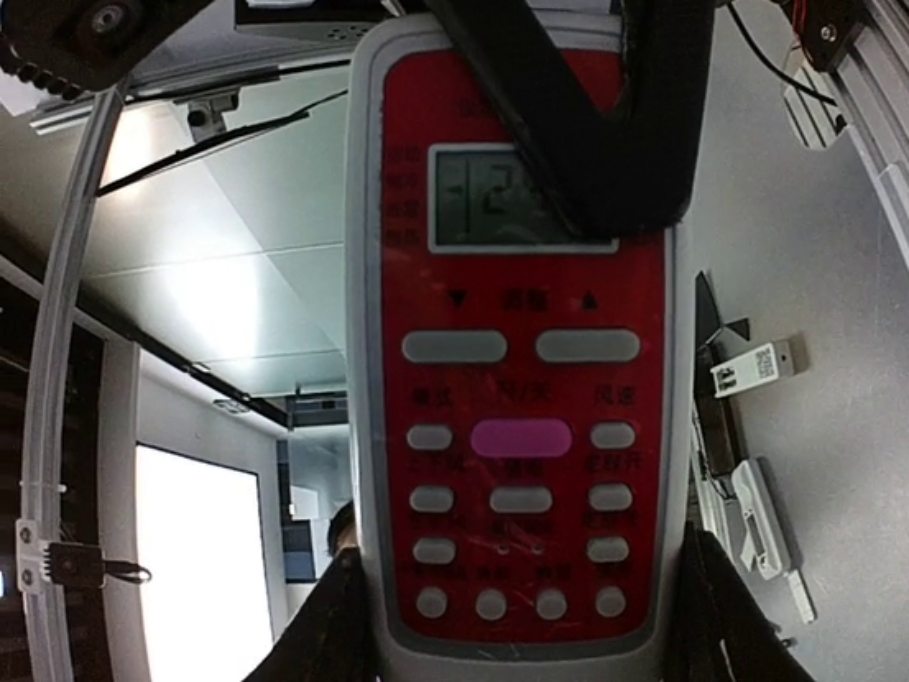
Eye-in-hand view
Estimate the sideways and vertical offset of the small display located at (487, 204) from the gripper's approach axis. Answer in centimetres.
left by 0.3 cm / up by 6.4 cm
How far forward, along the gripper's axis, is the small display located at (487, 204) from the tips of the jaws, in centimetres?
1.6 cm
